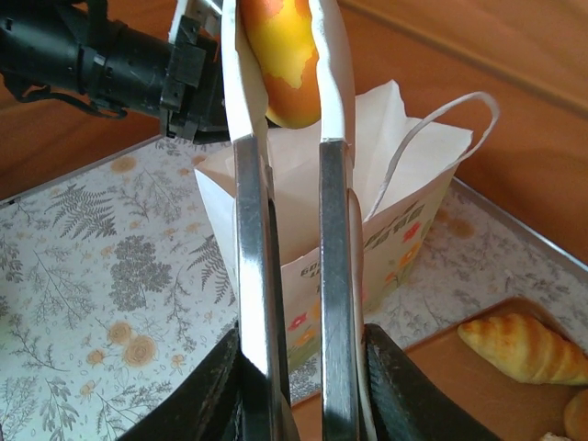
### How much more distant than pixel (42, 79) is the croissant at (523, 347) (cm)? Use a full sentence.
With pixel (42, 79) set to zero depth, the croissant at (523, 347) sits at 14.8 centimetres.

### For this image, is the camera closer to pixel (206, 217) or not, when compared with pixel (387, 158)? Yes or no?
No.

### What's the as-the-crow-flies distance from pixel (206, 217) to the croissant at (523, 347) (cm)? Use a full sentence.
The segment joining pixel (206, 217) and the croissant at (523, 347) has a length of 46.7 centimetres.

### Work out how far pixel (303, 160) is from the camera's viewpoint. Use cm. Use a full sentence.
The depth of pixel (303, 160) is 33.5 centimetres.

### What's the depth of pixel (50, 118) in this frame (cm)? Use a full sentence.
The distance between the lens and pixel (50, 118) is 63.1 centimetres.

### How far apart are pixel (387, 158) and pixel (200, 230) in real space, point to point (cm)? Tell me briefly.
Straight-line distance, pixel (387, 158) to pixel (200, 230): 32.5 centimetres.

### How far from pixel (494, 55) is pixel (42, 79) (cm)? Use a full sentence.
The Euclidean distance from pixel (42, 79) to pixel (494, 55) measures 54.4 centimetres.

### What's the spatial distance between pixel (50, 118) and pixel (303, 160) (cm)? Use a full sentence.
The real-world distance between pixel (50, 118) and pixel (303, 160) is approximately 55.0 centimetres.

